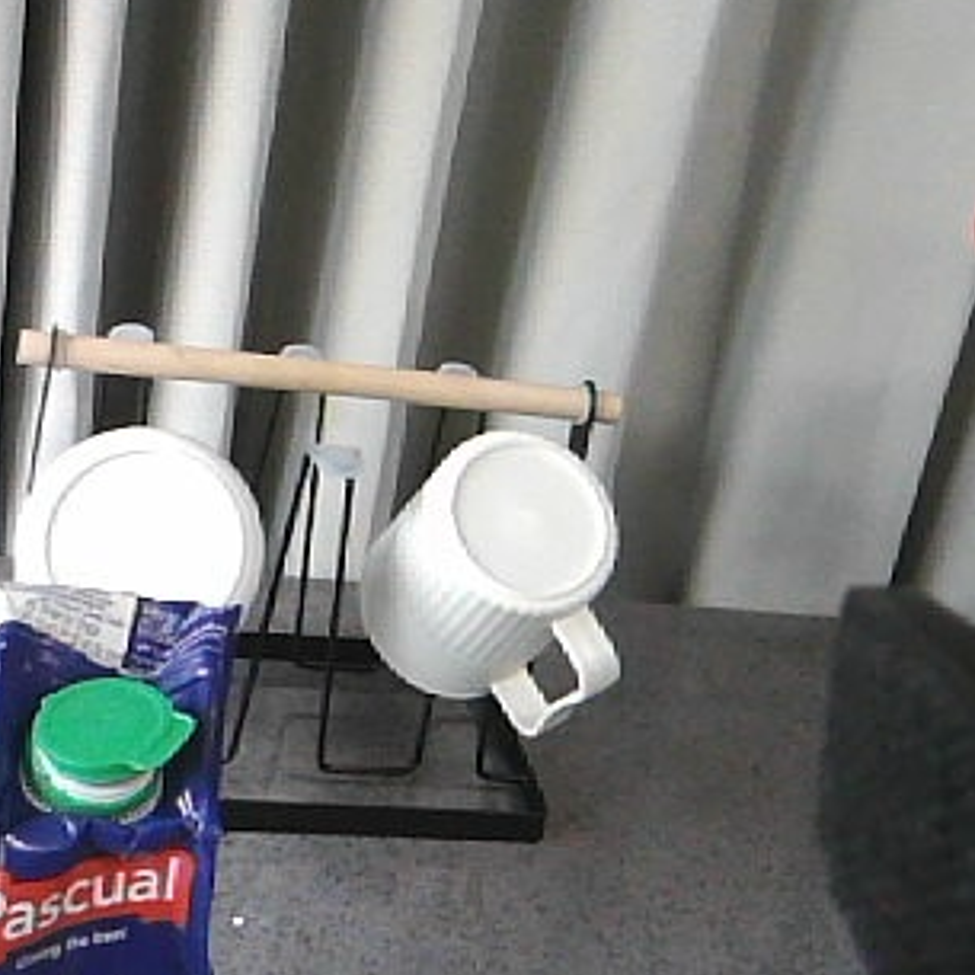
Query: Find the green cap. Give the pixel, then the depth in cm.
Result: (107, 740), 35 cm
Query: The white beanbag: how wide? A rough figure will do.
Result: can't see any white beanbag
